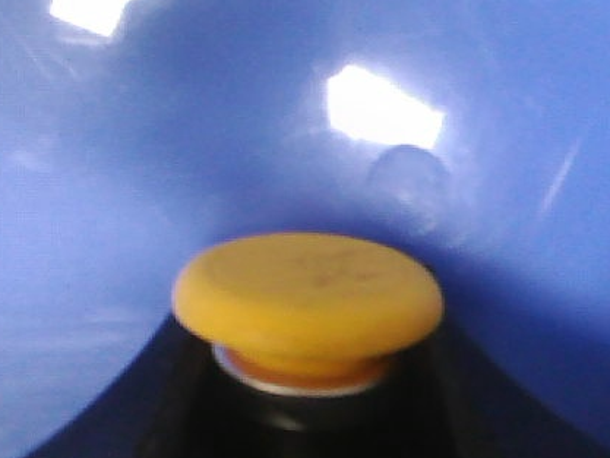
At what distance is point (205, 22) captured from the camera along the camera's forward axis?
117mm

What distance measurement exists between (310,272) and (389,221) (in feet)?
0.074

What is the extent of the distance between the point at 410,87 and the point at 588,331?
5.6cm

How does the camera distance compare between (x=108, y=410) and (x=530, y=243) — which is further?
(x=530, y=243)

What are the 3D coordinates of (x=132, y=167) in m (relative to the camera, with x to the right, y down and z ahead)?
(-0.029, -0.010, 0.122)

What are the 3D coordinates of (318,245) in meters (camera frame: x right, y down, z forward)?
(0.002, 0.003, 0.122)

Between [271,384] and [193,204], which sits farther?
[193,204]

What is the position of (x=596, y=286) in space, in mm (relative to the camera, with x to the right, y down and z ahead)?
(53, 10, 131)

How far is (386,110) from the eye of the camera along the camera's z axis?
123mm

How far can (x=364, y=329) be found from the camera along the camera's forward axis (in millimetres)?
101

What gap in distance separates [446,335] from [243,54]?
56mm

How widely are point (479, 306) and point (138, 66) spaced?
2.89 inches

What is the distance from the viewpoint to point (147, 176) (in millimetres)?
123

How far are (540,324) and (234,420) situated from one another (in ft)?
0.200

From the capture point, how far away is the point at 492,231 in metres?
0.129

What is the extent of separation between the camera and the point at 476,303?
131 mm

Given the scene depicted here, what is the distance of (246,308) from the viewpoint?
10.2 cm

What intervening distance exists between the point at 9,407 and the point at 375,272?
0.071m

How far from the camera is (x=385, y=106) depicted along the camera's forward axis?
122mm

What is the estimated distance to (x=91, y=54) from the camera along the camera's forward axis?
0.384ft

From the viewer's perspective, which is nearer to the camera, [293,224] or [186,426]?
[186,426]
